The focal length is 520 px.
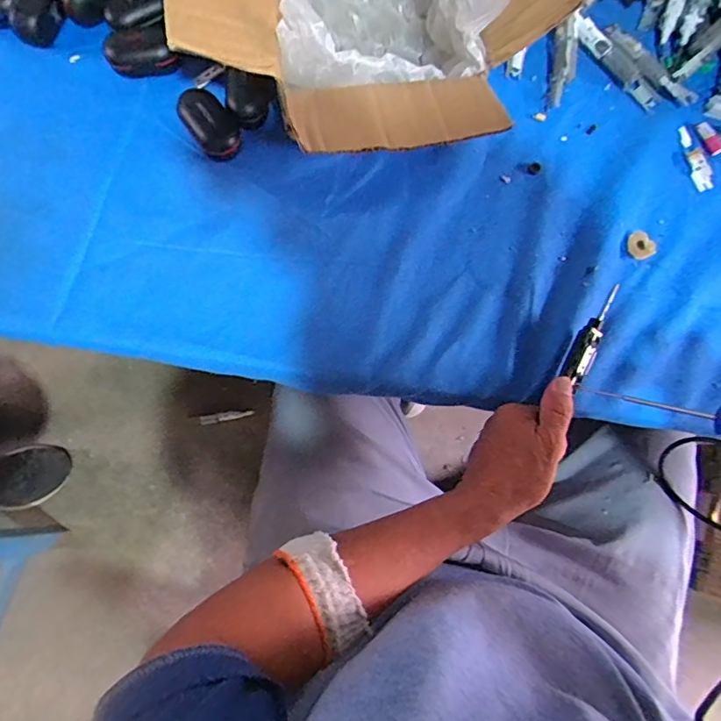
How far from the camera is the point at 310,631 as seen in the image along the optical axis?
0.32 metres

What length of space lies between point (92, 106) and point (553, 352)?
1.535ft

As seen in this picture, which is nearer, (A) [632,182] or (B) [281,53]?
(B) [281,53]

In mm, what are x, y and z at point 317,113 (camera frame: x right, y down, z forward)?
(-29, -166, 348)

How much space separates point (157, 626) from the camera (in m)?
0.96

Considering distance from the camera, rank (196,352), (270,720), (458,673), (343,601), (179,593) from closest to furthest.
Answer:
(270,720) → (458,673) → (343,601) → (196,352) → (179,593)

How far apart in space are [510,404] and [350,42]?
34.9 centimetres

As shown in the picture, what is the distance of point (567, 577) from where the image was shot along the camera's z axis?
19.40 inches

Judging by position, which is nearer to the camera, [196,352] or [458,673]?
[458,673]

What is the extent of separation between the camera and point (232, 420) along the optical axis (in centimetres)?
102.0

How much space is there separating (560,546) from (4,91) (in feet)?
2.23

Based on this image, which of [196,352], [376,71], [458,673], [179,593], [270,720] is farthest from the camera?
[179,593]

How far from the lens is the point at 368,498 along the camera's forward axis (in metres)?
0.51

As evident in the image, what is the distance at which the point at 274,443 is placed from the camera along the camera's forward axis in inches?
21.43

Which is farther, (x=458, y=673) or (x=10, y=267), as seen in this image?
(x=10, y=267)

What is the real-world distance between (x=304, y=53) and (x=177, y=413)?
2.657 feet

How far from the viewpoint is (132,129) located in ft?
1.55

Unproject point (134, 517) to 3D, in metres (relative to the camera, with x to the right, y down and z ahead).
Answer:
(-0.436, 0.304, 1.004)

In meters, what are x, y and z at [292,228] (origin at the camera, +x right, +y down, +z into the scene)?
(-0.059, -0.115, 0.454)

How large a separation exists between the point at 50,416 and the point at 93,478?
0.519ft

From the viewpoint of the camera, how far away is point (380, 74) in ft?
1.21

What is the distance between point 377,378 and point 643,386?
0.714 feet

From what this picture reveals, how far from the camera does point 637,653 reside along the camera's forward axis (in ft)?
1.48
